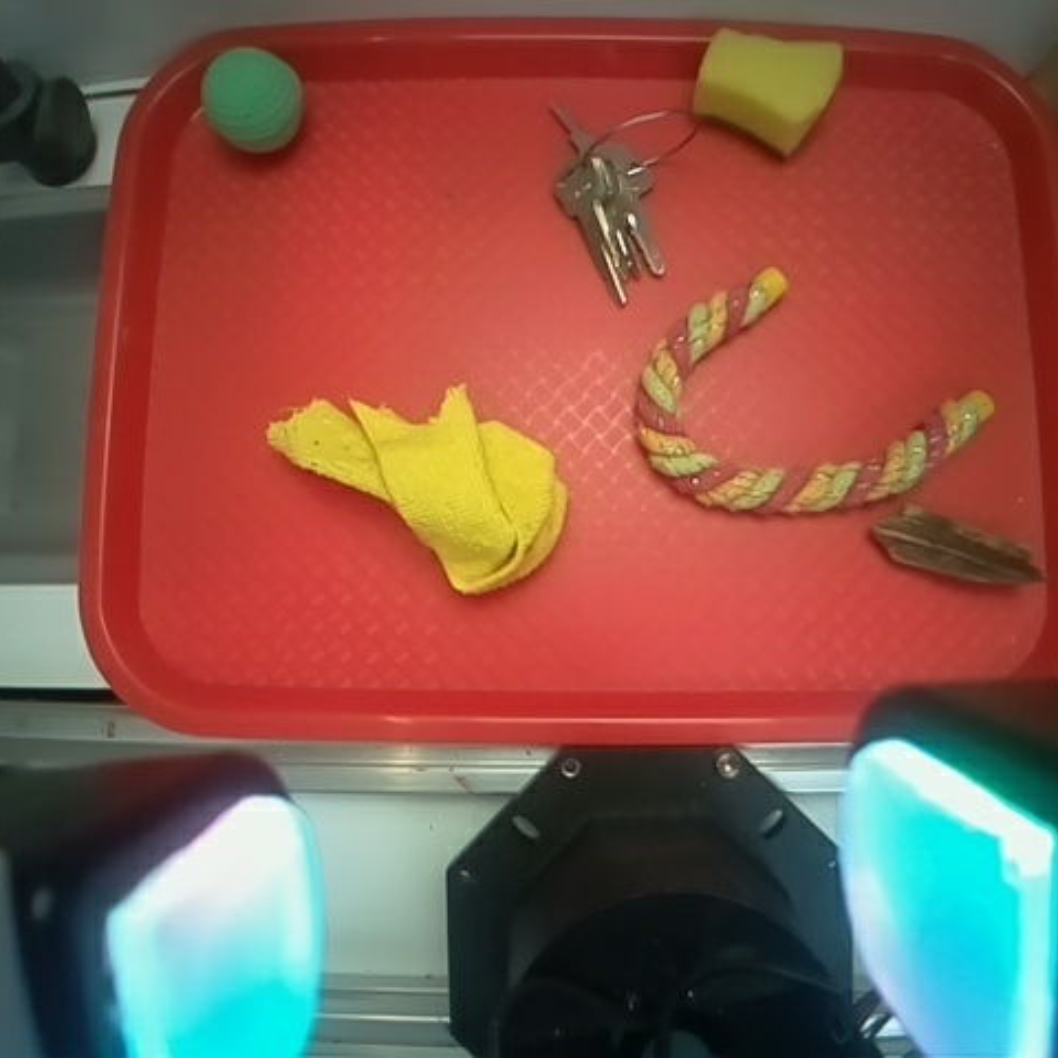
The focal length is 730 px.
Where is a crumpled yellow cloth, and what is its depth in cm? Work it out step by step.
Pixel: (441, 490)
Endpoints: (350, 402), (547, 555)
Span in the image = sqrt((547 - 350)**2 + (555 - 402)**2) = 249 px
Physical span ~ 9.3 cm
Distance = focal length * physical span / span in the image = 730 * 9.3 / 249 = 27.3 cm
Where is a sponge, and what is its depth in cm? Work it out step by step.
Pixel: (768, 89)
Endpoints: (706, 51), (826, 107)
Span in the image = sqrt((826 - 706)**2 + (107 - 51)**2) = 132 px
Physical span ~ 5.4 cm
Distance = focal length * physical span / span in the image = 730 * 5.4 / 132 = 29.9 cm
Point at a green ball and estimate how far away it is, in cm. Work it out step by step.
Pixel: (252, 100)
Endpoints: (252, 47), (252, 153)
Span in the image = 153 - 47 = 106 px
Physical span ~ 4.4 cm
Distance = focal length * physical span / span in the image = 730 * 4.4 / 106 = 30.3 cm
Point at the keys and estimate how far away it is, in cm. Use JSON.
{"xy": [611, 203], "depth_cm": 30.4}
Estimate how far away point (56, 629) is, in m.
0.293
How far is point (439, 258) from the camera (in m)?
0.307
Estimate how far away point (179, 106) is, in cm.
30.8
